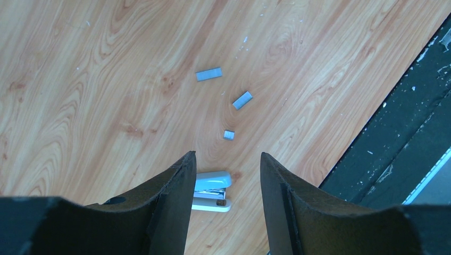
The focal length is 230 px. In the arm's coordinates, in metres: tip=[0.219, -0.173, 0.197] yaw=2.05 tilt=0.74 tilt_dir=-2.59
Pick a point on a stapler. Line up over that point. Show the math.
Stapler: at (210, 201)
Going straight down, the gripper lands at: (236, 121)
Gap right in the picture ~ -0.034 m
Gap up in the picture ~ -0.116 m
Picture right, in the arm's axes = (cos(yaw), sin(yaw)) = (cos(2.05), sin(2.05)) = (-0.461, 0.887)
Picture up, in the arm's axes = (-sin(yaw), cos(yaw)) = (-0.887, -0.461)
Move = gap right * picture right + gap up * picture up = -0.034 * (-0.461, 0.887) + (-0.116) * (-0.887, -0.461) = (0.119, 0.023) m
Goal = tip + move = (0.219, -0.173) + (0.119, 0.023) = (0.338, -0.150) m
Distance to move = sqrt(0.119**2 + 0.023**2) = 0.121 m
Lined up before moving (within 0.02 m)? 0.121 >= 0.02, so no
